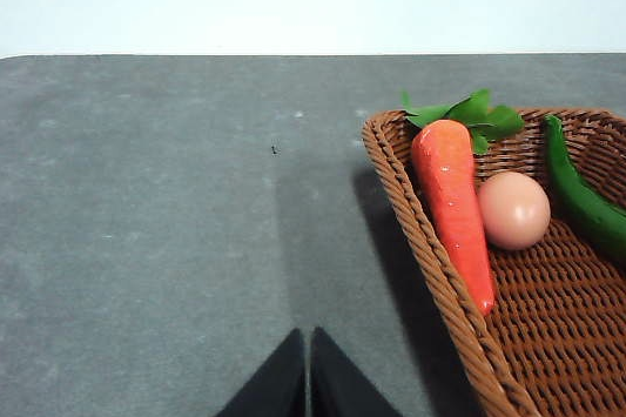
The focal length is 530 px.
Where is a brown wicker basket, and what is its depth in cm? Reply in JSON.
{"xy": [446, 297], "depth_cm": 22.2}
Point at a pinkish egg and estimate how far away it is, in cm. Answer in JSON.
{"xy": [513, 210], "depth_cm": 31.5}
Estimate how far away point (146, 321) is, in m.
0.293
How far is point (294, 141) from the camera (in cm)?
49.2
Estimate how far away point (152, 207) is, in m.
0.392
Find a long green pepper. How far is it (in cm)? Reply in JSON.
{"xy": [611, 227], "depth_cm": 32.2}
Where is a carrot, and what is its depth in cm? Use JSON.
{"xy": [455, 208], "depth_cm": 31.1}
